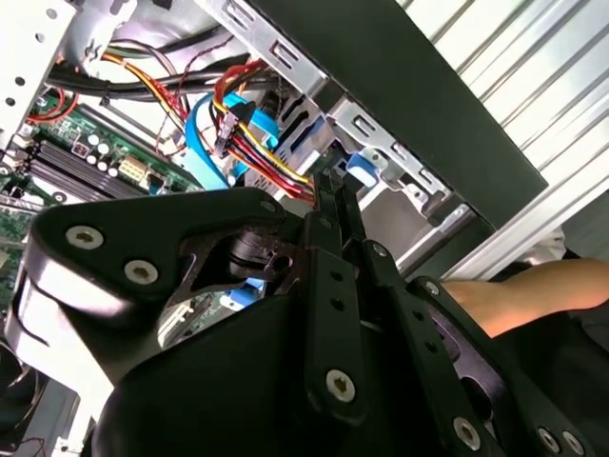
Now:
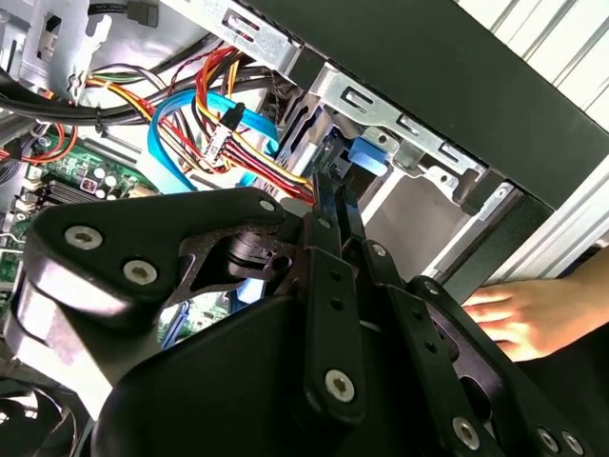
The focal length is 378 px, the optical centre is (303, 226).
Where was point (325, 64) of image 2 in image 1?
[344, 95]
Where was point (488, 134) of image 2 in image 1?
[457, 167]
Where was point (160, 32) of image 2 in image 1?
[172, 15]
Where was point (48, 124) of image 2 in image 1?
[50, 87]
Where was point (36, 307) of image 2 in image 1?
on the gripper
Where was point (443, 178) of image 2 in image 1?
[417, 194]
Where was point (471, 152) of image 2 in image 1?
[443, 178]
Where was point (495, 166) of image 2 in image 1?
[458, 190]
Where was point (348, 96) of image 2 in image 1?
[357, 122]
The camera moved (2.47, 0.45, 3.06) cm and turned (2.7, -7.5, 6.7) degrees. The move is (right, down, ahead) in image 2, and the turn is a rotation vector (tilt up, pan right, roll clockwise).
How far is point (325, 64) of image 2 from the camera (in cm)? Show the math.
Match in image 1: (344, 95)
Lens distortion: small
With the camera's turn undone = (344, 95) rotated by (-2.7, 7.5, -6.7) degrees = (379, 105)
Shift in x = 379 − 325 = 54 px
Pixels from centre = 379 − 303 = 76 px
Depth = (focal length × move right − pixels from centre × move ahead) / shift = (378 × 2.47 − 76 × 3.06) / 54 = (933.66 − 232.56) / 54 = 701.1 / 54 = 13.0 cm
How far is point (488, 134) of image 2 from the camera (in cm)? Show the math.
Match in image 1: (457, 167)
Lens distortion: small
With the camera's turn undone = (457, 167) rotated by (-2.7, 7.5, -6.7) degrees = (509, 160)
Shift in y = 160 − 134 = 26 px
Pixels from centre = 160 − 226 = -66 px
Depth = (focal length × move down − pixels from centre × move ahead) / shift = (378 × 0.45 − (-66) × 3.06) / 26 = (170.1 − (-201.96)) / 26 = 372.06 / 26 = 14.3 cm
